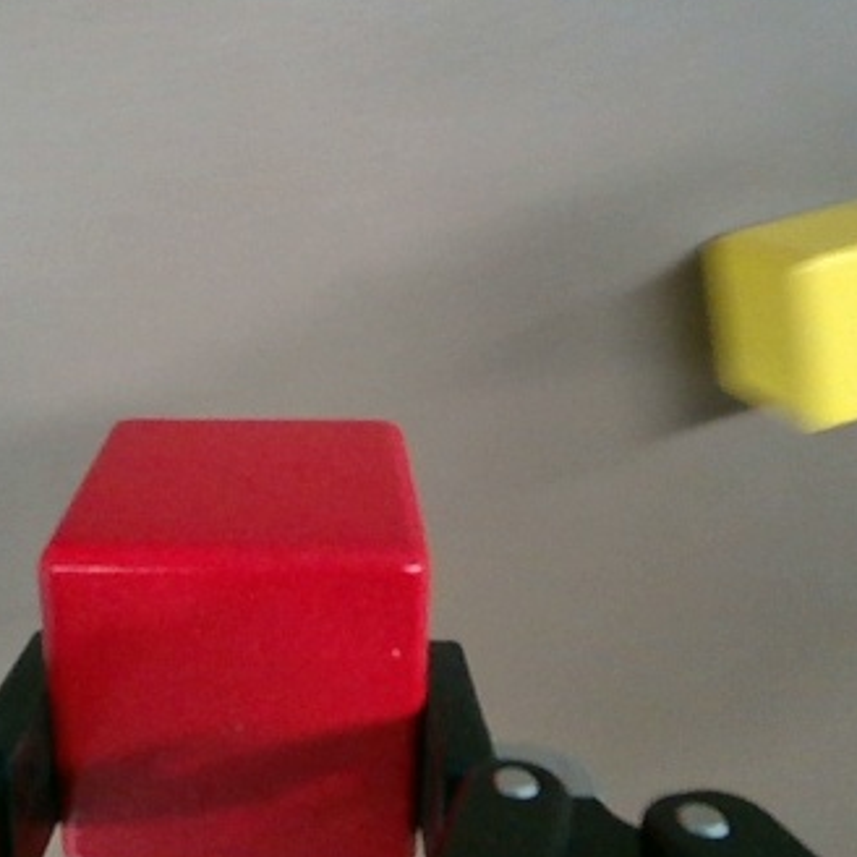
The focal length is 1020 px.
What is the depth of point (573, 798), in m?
0.113
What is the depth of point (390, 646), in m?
0.129
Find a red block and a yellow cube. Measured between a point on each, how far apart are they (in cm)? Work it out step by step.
Red block: pixel (233, 570), depth: about 12.6 cm
Yellow cube: pixel (850, 309), depth: about 27.6 cm
Offset across the image: about 16.2 cm
Depth offset = 27.6 - 12.6 = 15.0 cm
Total distance = sqrt(offset across the image^2 + depth offset^2) = sqrt(16.2^2 + 15.0^2) = 22.1 cm
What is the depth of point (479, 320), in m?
0.320
